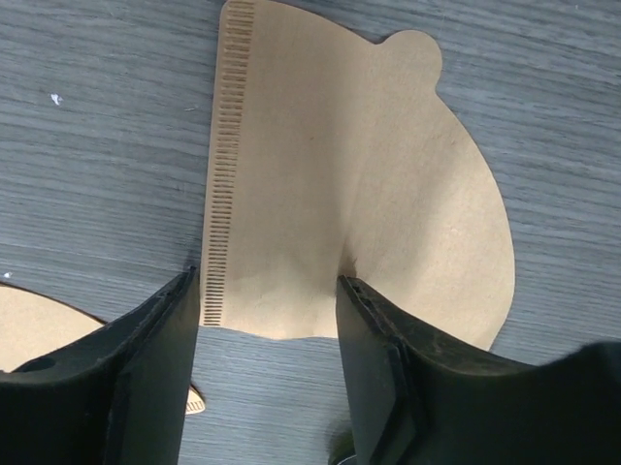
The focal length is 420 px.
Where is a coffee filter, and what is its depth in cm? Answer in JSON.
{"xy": [352, 194], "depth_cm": 12.9}
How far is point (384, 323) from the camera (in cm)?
9.7
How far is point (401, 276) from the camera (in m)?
0.148
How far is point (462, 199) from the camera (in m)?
0.130
